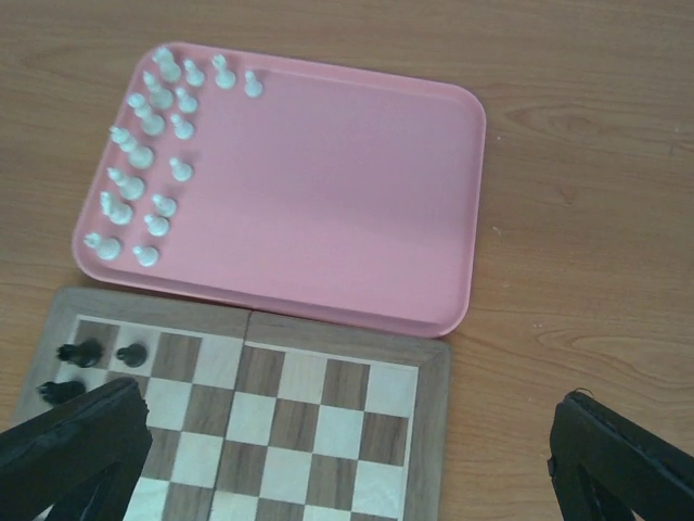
### Which is further into the scene, the surface at 235,36 or the surface at 189,236?
The surface at 235,36

### Depth reading at the surface at 447,55?
39.5 centimeters

### What distance is the surface at 510,366 from the camera at?
31.7 centimeters

